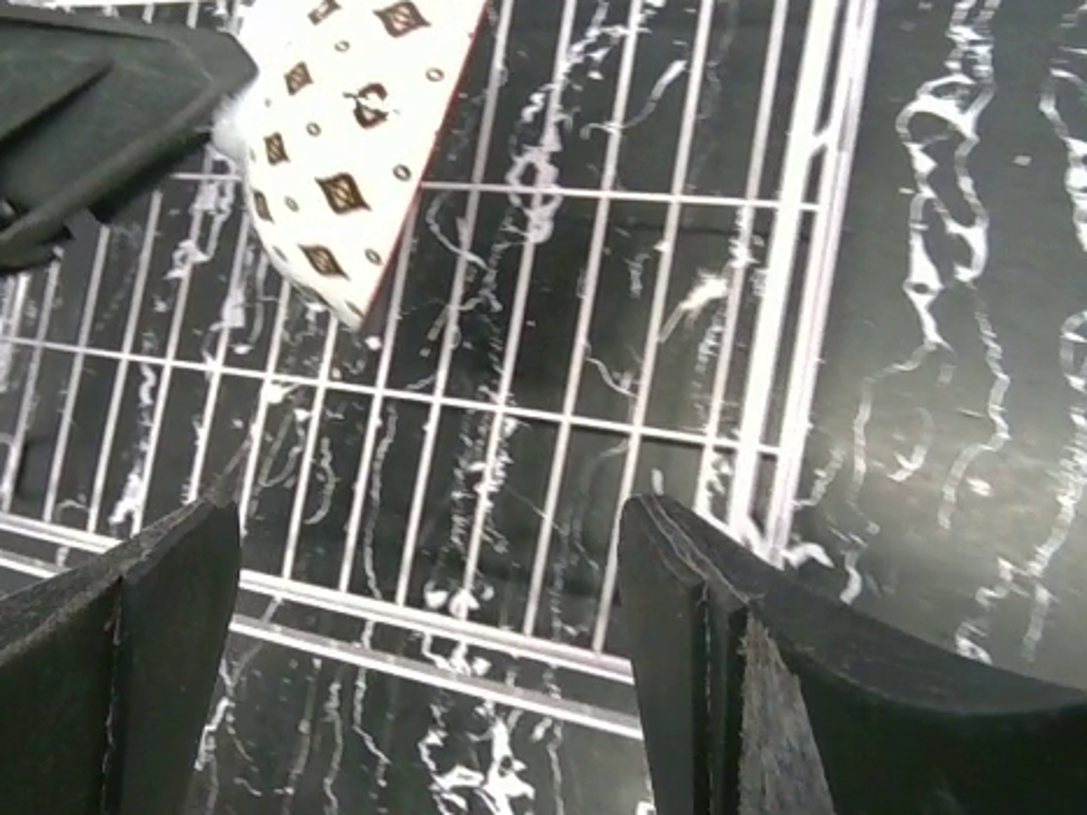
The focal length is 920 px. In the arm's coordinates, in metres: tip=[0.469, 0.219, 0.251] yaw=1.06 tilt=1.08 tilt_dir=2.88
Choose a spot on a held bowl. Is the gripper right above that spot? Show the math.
Held bowl: pixel (350, 119)
Going straight down, the gripper lands at: (686, 529)
Gap right in the picture ≈ -0.043 m
Gap up in the picture ≈ 0.095 m
Picture right, in the arm's axes = (cos(yaw), sin(yaw)) = (cos(1.06), sin(1.06)) = (0.489, 0.872)
Picture up, in the arm's axes = (-sin(yaw), cos(yaw)) = (-0.872, 0.489)
Move = gap right × picture right + gap up × picture up = -0.043 × (0.489, 0.872) + 0.095 × (-0.872, 0.489) = (-0.104, 0.009) m
Goal = tip + move = (0.469, 0.219) + (-0.104, 0.009) = (0.365, 0.228) m
Length of the move = √((-0.104)² + 0.009²) = 0.104 m
Lined up (within 0.02 m)? 0.104 ≥ 0.02, so no
